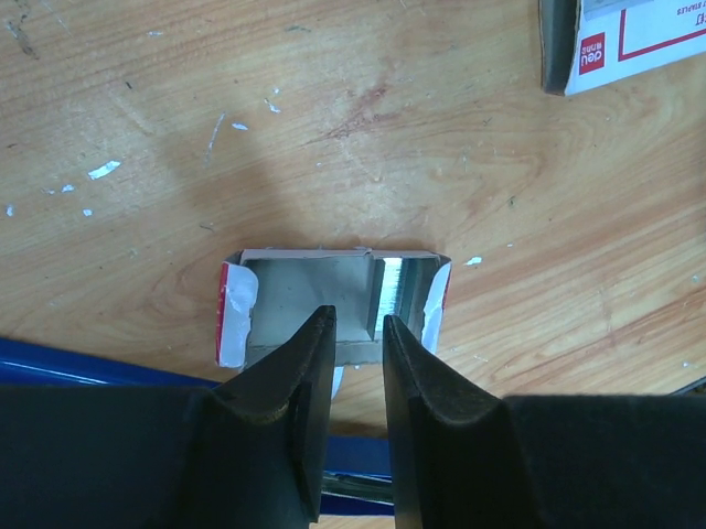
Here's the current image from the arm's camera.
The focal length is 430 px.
1. I want to know how far the staples at <394, 289> is from the camera.
15.4 cm
2. Tell me how far into the scene the open white-and-red tray at <332, 291> sits, measured from the camera.
15.0 cm
3. Could you estimate how far the surface at <337, 46> is from the camera?
12.0 cm
4. Would the surface at <595, 391> be more than 42 cm from the camera in this shot? Return a boolean.
False
5. please estimate depth for the surface at <344, 303>
15.4 cm
